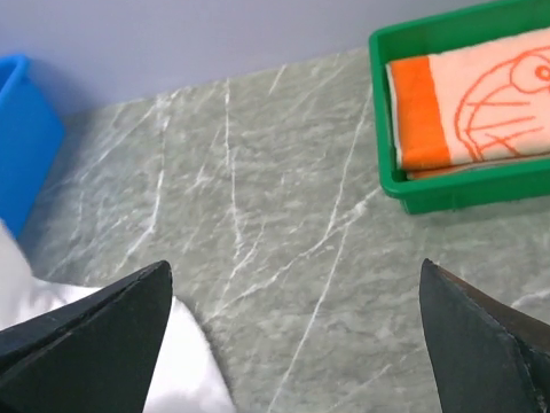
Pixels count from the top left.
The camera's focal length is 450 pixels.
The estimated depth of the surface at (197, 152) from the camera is 62.3 cm.
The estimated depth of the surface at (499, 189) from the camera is 40.3 cm.
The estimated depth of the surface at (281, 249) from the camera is 48.4 cm.
